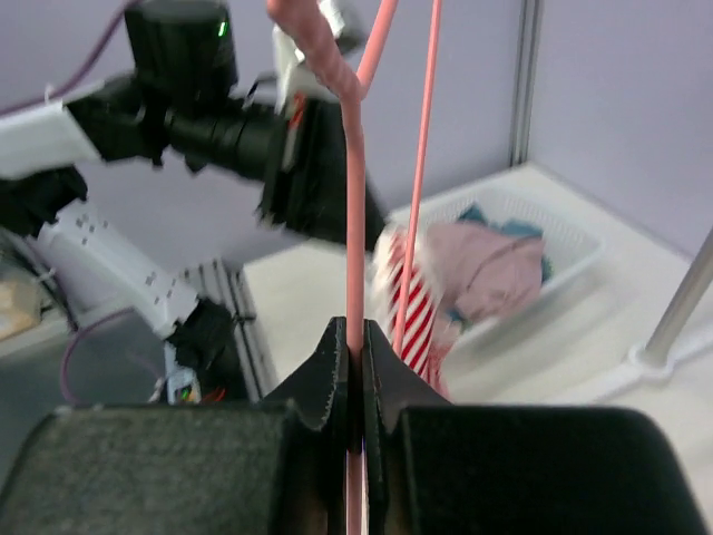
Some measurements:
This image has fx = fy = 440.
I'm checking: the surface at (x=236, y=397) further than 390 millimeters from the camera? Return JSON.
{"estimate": true}
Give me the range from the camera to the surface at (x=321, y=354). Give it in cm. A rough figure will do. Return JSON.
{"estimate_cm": 11}
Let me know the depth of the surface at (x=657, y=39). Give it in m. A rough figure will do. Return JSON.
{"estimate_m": 0.65}
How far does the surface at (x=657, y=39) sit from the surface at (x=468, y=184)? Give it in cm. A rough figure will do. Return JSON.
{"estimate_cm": 47}
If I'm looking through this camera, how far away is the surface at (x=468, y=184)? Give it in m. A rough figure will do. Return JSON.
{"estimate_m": 1.06}
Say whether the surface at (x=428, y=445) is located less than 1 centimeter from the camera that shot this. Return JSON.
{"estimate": false}
